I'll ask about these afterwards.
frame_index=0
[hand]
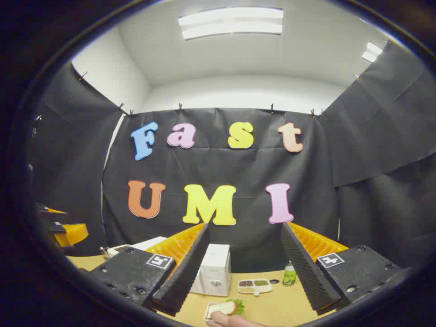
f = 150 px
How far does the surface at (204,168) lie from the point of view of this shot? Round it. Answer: 102 cm
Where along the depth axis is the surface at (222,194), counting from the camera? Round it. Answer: 93 cm
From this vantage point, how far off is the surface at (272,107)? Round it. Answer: 111 cm
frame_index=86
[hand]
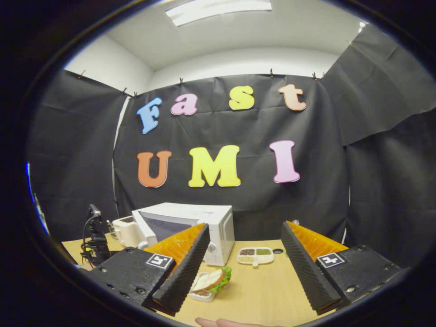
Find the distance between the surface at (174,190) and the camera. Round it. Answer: 99 cm
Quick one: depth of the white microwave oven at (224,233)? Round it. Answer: 51 cm
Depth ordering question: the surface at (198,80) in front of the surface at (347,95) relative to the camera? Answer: no
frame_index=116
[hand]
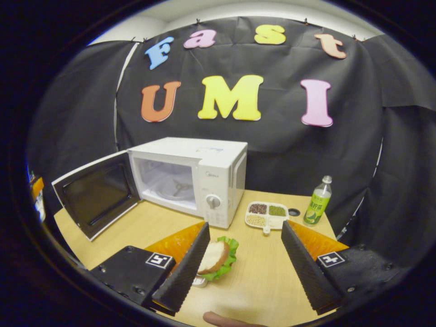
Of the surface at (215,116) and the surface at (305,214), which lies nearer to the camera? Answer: the surface at (305,214)
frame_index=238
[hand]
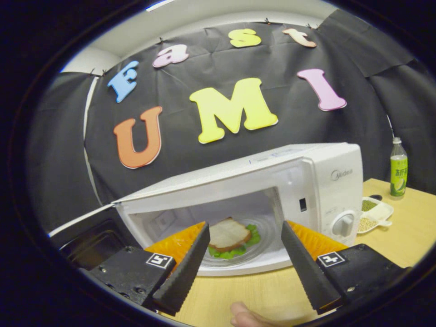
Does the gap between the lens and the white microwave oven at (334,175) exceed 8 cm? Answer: yes
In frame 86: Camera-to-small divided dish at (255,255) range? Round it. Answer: 51 cm
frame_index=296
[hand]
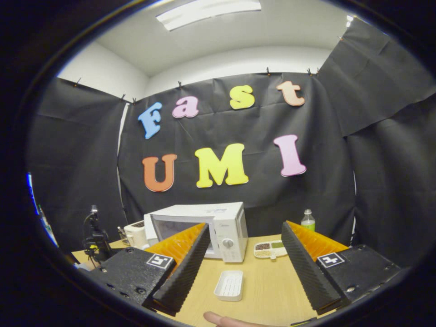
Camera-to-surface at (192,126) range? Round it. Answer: 107 cm
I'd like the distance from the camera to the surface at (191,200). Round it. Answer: 98 cm
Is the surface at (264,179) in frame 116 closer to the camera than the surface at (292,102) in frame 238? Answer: no
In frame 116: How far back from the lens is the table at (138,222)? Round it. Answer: 44 cm
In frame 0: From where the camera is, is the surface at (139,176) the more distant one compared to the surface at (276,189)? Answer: yes
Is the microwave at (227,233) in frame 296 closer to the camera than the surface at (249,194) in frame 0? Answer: yes
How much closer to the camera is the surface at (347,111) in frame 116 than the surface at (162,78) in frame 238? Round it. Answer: 16 cm
